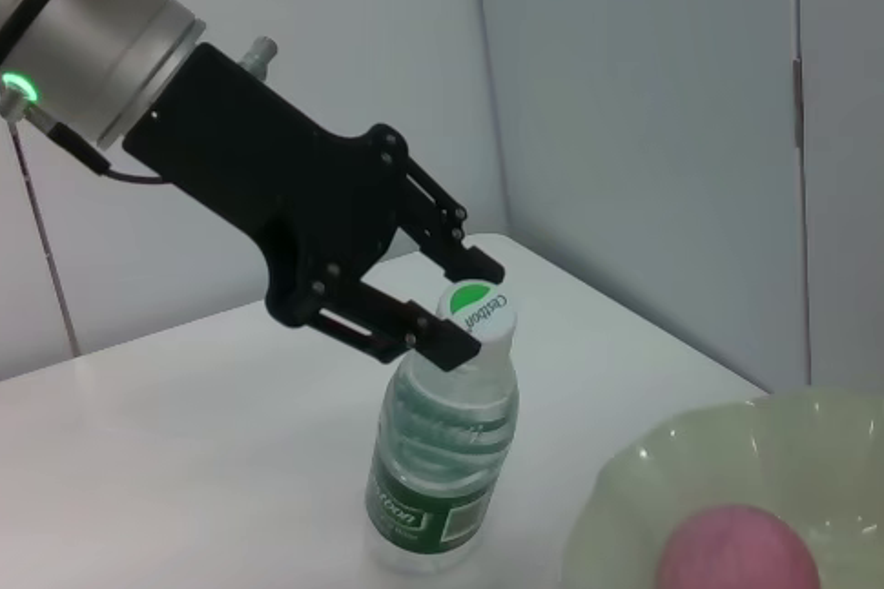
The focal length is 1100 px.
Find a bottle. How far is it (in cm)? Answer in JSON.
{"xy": [440, 449], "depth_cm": 46.7}
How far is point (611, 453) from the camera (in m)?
0.611
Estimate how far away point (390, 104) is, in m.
0.877
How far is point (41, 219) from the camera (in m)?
0.767
